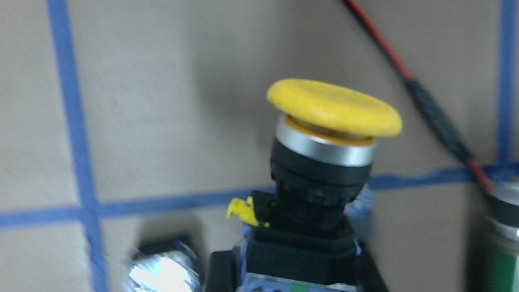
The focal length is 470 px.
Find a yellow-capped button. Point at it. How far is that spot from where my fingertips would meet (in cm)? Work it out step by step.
Where the fingertips would meet: at (288, 278), depth ≈ 16.0 cm
Yellow-capped button: at (328, 106), depth ≈ 12.7 cm
Forward = object depth − fingertip depth = 12.7 − 16.0 = -3.3 cm
Right of the fingertips ≈ 0.8 cm
Down from the fingertips ≈ -5.9 cm
Distance = √(forward² + right² + down²) = √((-3.3)² + 0.8² + (-5.9)²) = 6.8 cm
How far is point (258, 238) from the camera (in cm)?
13.2
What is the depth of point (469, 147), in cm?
27.2
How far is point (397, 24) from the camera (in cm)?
25.6
